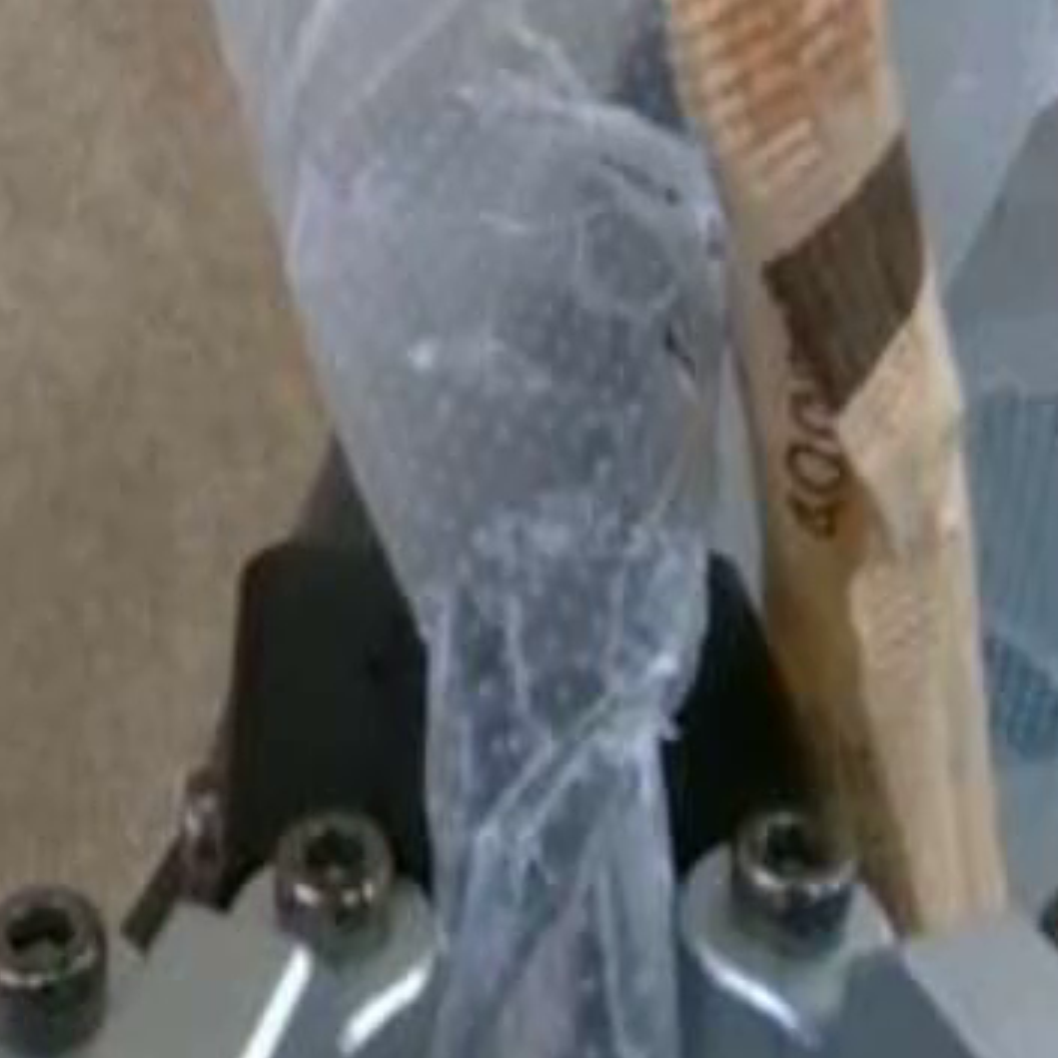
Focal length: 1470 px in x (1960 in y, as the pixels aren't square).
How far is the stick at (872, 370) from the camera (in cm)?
9.0
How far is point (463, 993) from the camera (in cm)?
9.4
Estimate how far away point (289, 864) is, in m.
0.098
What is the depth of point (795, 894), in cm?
9.5
